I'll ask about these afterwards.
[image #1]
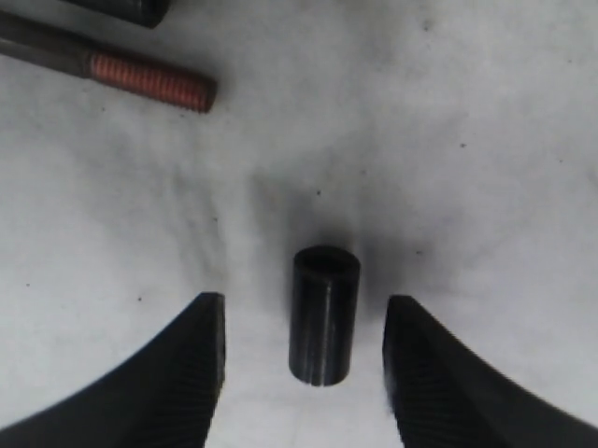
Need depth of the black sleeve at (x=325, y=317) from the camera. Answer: 4.5 in
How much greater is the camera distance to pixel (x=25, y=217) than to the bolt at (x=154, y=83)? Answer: 1.0 in
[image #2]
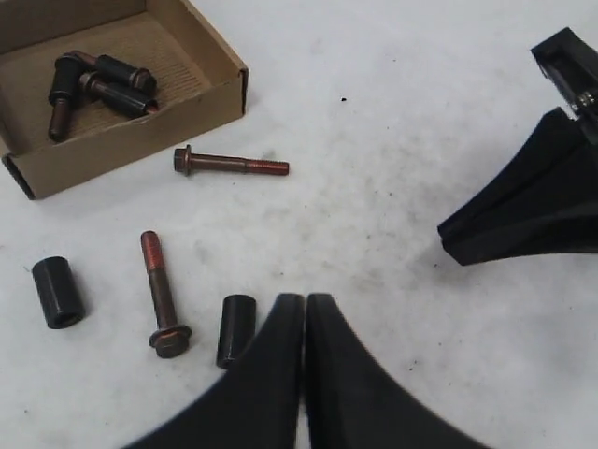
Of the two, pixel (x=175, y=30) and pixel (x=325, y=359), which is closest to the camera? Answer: Pixel (x=325, y=359)
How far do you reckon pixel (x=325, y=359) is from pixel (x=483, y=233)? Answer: 5.6 in
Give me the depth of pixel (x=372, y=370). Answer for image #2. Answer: 3.2 in
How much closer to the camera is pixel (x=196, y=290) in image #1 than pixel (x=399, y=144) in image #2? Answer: 7.9 in
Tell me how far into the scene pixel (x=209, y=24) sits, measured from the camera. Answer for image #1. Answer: 4.3 in
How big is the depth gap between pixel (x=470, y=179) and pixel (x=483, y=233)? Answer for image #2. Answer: 4.9 in
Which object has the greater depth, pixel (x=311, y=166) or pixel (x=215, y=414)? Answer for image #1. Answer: Pixel (x=215, y=414)
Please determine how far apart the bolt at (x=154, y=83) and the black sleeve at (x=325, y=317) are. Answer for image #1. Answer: 2.7 in
